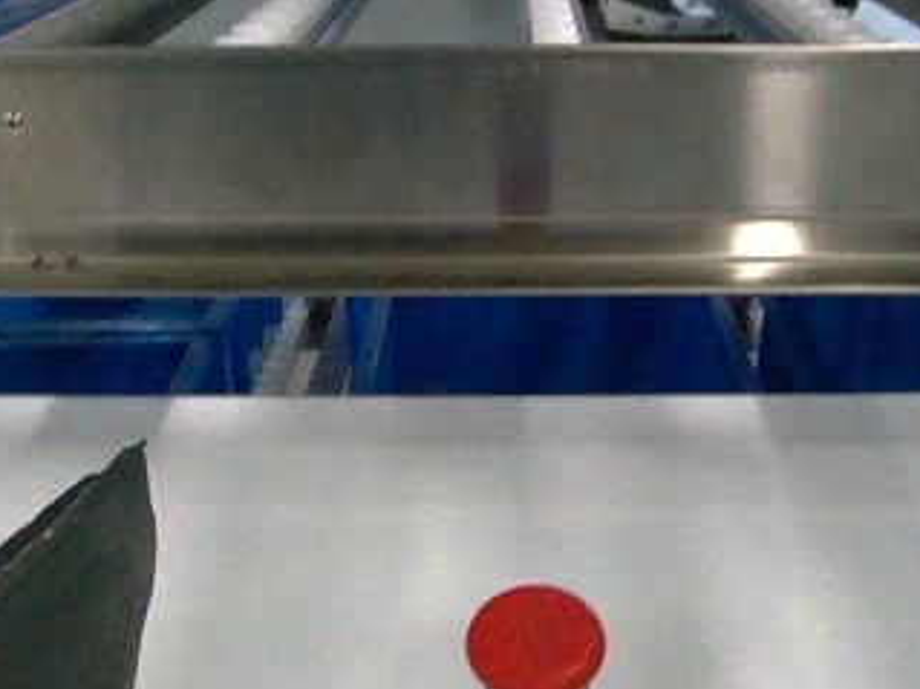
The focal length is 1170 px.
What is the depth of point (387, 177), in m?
0.430
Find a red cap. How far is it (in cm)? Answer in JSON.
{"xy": [534, 638], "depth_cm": 31.8}
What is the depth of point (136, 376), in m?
1.051
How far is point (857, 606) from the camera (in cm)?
42.1
